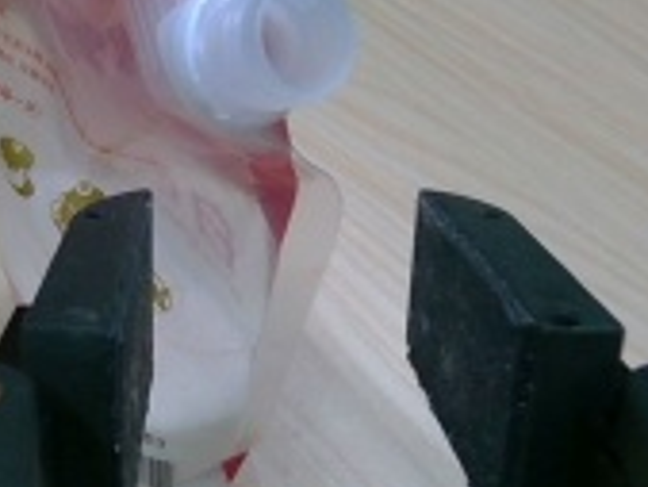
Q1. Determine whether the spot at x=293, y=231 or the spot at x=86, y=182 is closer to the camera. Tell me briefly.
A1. Should be the spot at x=293, y=231.

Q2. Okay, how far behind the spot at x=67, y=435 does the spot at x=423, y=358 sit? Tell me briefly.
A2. 26 millimetres.

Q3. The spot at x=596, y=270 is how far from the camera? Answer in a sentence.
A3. The depth is 340 millimetres.

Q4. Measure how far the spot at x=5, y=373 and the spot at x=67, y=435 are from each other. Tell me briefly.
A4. approx 8 millimetres

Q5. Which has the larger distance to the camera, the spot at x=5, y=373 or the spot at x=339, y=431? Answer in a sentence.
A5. The spot at x=339, y=431 is more distant.

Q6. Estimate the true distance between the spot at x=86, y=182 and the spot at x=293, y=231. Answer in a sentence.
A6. That's roughly 53 millimetres.

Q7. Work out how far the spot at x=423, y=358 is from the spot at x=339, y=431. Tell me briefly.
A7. 194 millimetres or so.

